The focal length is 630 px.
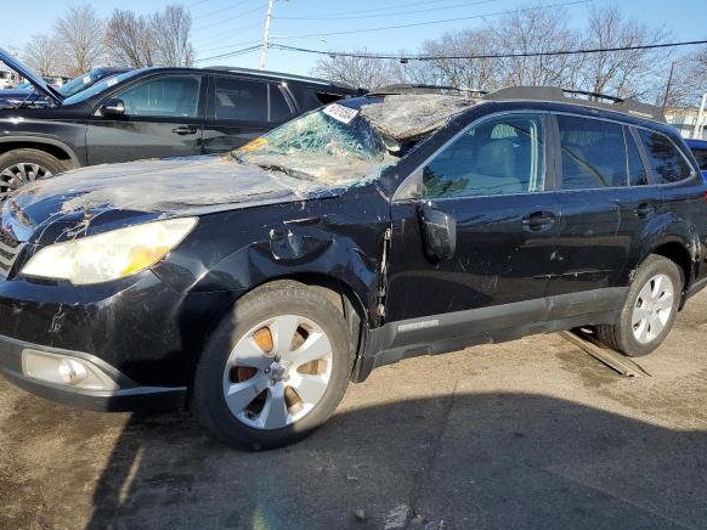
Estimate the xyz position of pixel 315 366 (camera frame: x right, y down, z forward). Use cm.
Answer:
(-18, 48, 302)

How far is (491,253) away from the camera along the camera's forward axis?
3.45 metres

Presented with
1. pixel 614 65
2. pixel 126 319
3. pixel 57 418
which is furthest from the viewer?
pixel 614 65

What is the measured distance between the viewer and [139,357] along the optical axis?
2.54m

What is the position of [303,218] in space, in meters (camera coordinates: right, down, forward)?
(-0.22, -0.21, 2.82)

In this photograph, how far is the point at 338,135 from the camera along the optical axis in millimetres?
3711

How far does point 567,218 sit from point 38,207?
2840 millimetres

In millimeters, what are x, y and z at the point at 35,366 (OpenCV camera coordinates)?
(-1279, 408, 2540)

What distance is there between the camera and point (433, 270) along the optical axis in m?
3.26

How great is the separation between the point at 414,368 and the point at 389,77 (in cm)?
5433

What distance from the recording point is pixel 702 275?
4.96 m

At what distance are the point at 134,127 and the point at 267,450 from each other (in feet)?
16.3

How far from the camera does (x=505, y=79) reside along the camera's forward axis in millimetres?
47455

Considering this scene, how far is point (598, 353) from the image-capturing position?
4.64 m

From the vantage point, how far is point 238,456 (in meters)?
2.85

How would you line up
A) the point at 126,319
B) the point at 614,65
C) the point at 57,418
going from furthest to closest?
the point at 614,65
the point at 57,418
the point at 126,319

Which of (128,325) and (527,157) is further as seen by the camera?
(527,157)

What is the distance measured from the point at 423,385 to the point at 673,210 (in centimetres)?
223

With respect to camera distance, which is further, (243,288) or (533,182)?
(533,182)

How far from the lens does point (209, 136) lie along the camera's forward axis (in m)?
7.14

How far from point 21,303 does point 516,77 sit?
159 ft

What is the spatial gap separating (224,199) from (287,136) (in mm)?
1391

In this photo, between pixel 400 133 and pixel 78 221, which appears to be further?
pixel 400 133
